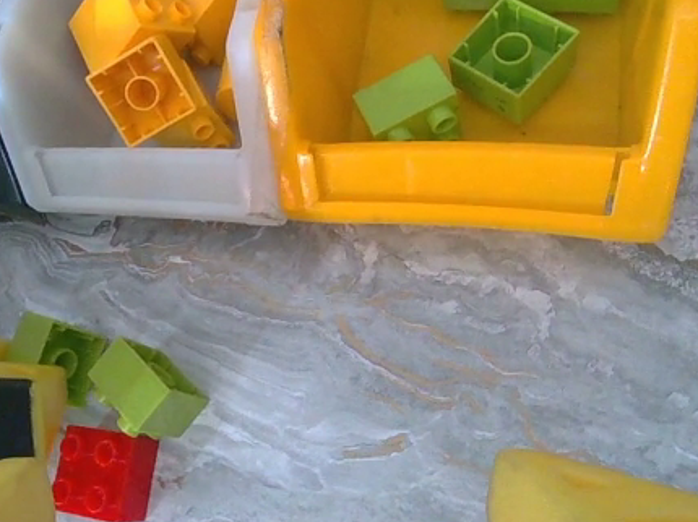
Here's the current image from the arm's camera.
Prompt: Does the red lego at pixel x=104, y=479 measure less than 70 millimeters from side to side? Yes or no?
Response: Yes.

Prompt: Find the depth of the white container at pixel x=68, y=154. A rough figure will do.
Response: Looks like 259 millimeters.

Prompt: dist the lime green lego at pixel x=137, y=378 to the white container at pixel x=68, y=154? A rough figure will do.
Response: Around 97 millimeters.

